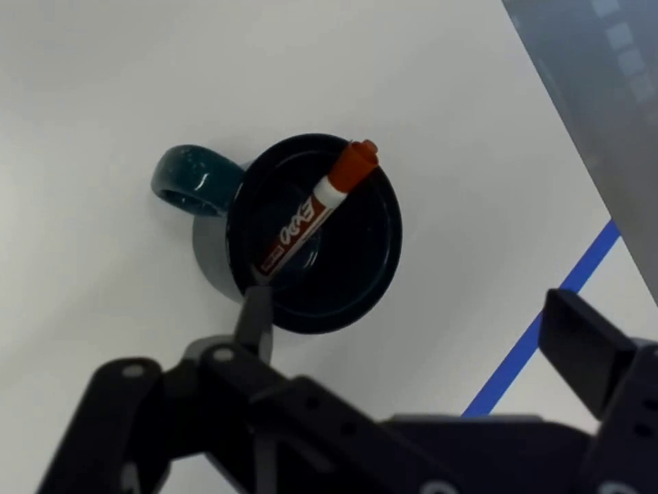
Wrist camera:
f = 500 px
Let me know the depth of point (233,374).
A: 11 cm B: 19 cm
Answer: A: 11 cm
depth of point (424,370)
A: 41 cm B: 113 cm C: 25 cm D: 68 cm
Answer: A: 41 cm
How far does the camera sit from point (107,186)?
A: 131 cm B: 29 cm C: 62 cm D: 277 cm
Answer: B: 29 cm
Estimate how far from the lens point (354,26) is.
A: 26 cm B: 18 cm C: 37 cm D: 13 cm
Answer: C: 37 cm
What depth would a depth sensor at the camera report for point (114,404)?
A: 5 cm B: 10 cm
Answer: B: 10 cm
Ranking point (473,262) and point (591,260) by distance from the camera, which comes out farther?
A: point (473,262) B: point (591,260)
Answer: B: point (591,260)
